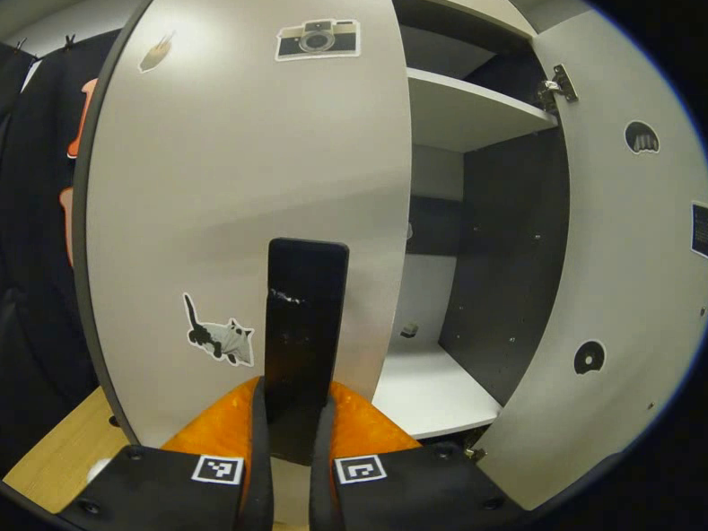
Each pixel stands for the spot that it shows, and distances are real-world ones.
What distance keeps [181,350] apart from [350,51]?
21.2 cm

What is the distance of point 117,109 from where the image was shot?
101mm

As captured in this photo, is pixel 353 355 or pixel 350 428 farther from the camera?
pixel 353 355

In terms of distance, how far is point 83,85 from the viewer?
0.332m

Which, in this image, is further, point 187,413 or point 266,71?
point 187,413

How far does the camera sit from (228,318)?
13.3 cm

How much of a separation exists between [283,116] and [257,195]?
0.160 ft

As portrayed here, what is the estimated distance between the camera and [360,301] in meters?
0.136

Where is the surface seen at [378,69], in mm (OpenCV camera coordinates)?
(20, -112, 115)

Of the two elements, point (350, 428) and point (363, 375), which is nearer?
point (350, 428)

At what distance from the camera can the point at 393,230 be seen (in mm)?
131

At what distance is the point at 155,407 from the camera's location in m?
0.147

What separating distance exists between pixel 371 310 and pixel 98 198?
0.171 meters

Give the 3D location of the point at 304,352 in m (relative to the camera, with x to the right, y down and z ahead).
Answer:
(-0.020, 0.043, 0.117)

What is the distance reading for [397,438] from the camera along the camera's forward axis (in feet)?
0.287

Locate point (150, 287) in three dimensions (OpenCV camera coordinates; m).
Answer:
(-0.109, 0.016, 0.127)

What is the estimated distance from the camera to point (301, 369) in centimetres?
11.9

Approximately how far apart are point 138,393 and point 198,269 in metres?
0.130

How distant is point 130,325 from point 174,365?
4.0cm

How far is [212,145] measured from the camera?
11.8 cm
